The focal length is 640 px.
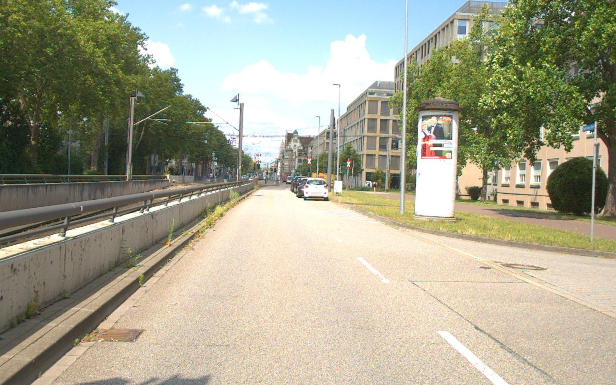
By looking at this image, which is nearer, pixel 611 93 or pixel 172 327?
pixel 172 327

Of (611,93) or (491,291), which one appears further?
(611,93)

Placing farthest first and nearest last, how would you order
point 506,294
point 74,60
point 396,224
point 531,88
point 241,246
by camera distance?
1. point 74,60
2. point 531,88
3. point 396,224
4. point 241,246
5. point 506,294

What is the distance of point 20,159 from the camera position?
53.2m

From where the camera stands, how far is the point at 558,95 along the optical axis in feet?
98.7

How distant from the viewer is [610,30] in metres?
27.5

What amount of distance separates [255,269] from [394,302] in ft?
11.0

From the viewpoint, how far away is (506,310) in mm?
8204

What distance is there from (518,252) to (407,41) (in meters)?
11.5

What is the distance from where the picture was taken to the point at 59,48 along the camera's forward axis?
4800cm

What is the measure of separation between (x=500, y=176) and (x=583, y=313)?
59.0 m

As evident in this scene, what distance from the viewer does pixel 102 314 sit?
22.4 ft

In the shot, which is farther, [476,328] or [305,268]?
[305,268]

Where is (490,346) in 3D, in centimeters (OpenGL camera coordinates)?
(179, -144, -642)

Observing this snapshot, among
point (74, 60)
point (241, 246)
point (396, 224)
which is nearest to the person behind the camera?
point (241, 246)

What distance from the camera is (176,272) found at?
34.8 ft

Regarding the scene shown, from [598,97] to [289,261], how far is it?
2854 cm

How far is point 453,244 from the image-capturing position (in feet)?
56.8

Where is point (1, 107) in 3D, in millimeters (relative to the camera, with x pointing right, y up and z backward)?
(-24245, 6415, -50098)

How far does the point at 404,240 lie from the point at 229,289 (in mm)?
8975

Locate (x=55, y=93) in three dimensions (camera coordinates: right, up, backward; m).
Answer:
(-22.86, 8.58, -57.60)

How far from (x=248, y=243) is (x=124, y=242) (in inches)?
227

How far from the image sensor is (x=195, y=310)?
25.4ft
